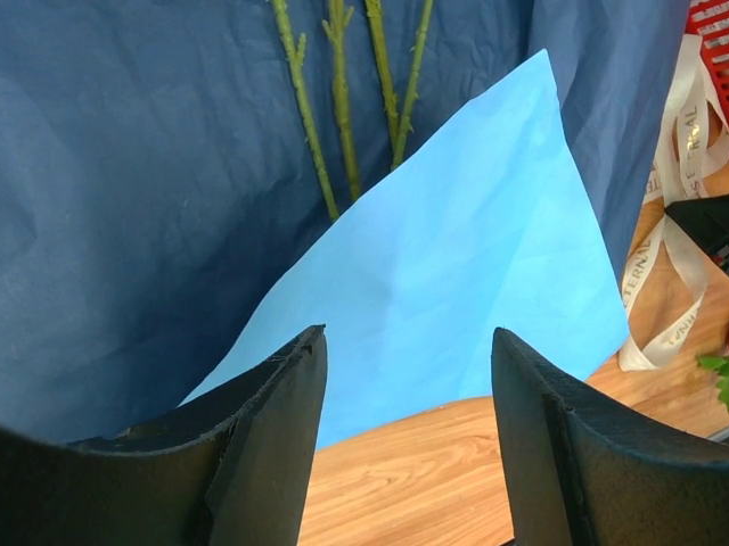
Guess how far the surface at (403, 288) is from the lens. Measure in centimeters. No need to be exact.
About 24 centimeters.
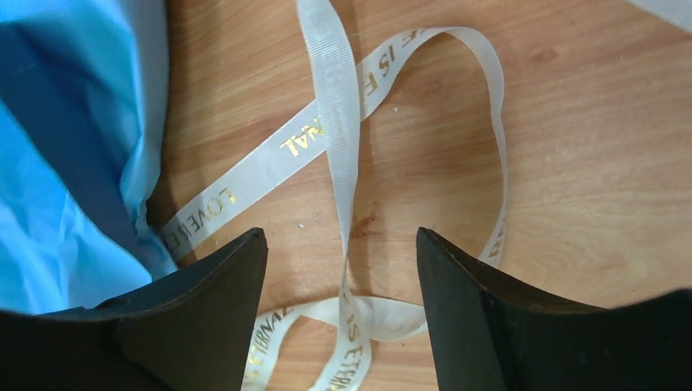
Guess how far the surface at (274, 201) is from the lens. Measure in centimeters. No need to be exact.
About 20 centimeters.
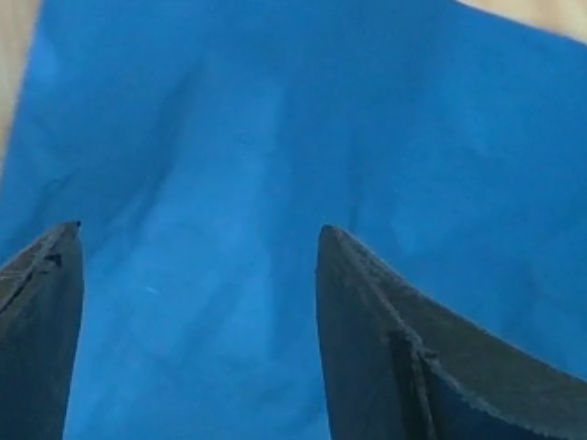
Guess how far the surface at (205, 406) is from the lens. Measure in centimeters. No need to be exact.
About 27 centimeters.
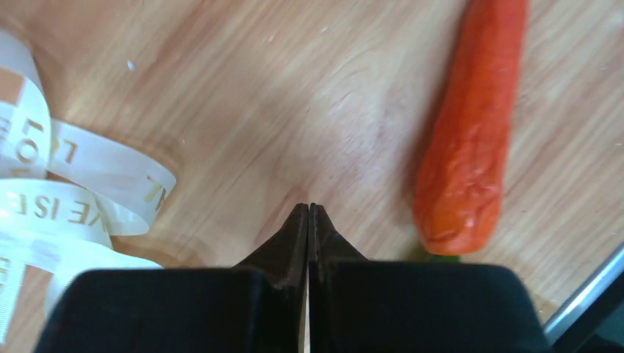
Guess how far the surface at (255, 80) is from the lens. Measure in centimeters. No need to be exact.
About 16 centimeters.
